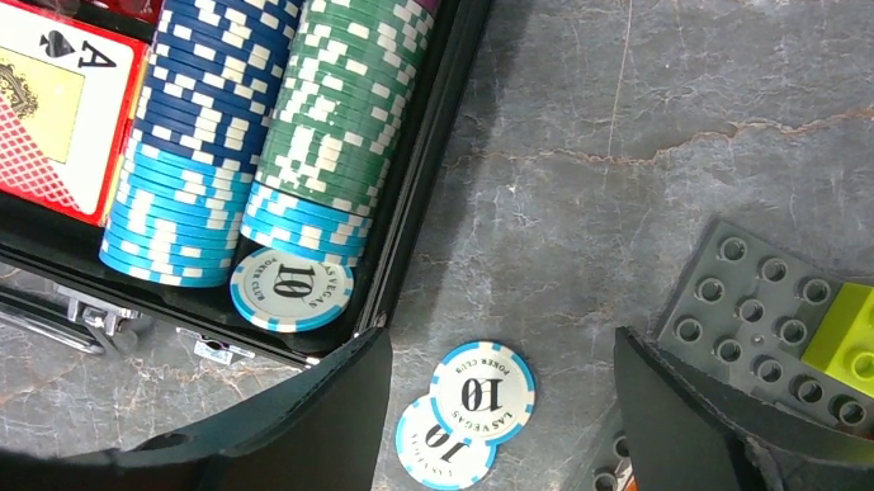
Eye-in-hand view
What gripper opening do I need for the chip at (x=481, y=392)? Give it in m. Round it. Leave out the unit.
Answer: 0.04
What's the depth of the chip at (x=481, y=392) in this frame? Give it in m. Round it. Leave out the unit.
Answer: 0.21
